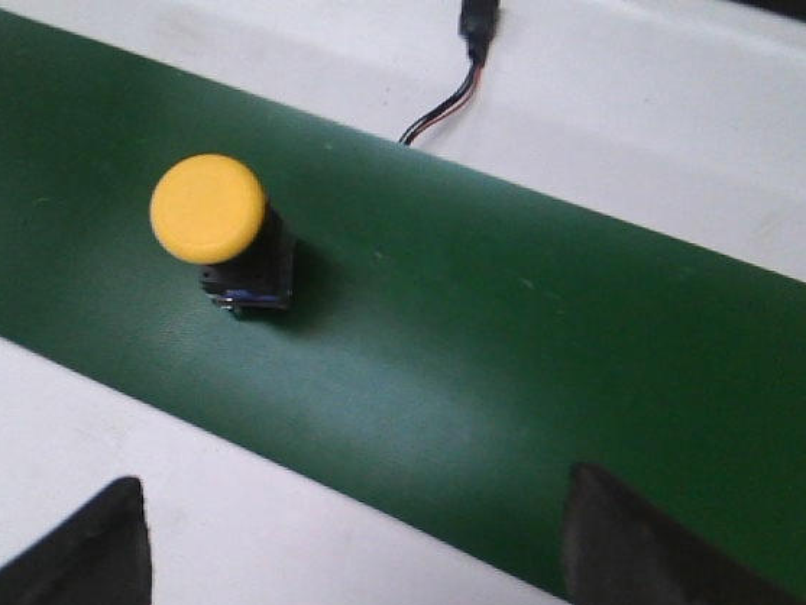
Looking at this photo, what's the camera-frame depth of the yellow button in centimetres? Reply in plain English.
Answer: Maybe 21.4 centimetres.
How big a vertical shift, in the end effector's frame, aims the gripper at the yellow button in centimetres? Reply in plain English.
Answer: Just 3.3 centimetres up.
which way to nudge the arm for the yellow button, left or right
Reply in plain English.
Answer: Easy: left.
